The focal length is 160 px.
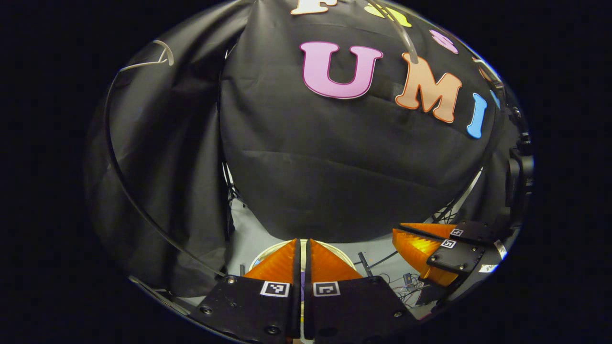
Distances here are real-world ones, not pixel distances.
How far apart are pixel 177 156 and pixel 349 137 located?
24.36 inches

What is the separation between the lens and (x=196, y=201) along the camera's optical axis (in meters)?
0.490

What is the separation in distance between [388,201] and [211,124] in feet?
2.908

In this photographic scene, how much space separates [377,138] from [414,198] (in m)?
0.412

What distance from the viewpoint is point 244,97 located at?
48.8 centimetres

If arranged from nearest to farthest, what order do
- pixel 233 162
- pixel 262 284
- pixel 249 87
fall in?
pixel 262 284
pixel 249 87
pixel 233 162

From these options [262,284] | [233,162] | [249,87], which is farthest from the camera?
[233,162]

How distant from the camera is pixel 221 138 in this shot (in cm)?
56.2

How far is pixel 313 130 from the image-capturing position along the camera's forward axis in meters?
0.527

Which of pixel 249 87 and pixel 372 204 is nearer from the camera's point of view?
pixel 249 87

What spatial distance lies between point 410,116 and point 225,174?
0.857m

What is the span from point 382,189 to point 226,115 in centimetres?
76.0

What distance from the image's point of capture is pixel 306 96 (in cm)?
46.6

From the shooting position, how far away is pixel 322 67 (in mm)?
408

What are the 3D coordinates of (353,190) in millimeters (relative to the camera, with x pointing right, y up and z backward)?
(216, -91, -652)

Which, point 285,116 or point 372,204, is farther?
point 372,204

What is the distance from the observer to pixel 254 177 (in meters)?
0.656

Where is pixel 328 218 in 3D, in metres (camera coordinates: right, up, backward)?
(0.122, -0.273, -0.767)

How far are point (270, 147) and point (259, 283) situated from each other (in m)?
0.551

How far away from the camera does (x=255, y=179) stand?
0.663m

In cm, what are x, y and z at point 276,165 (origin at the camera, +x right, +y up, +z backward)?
(-11.7, 3.6, -60.7)

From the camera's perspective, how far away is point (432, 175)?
0.541 m

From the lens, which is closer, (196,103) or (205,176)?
(196,103)
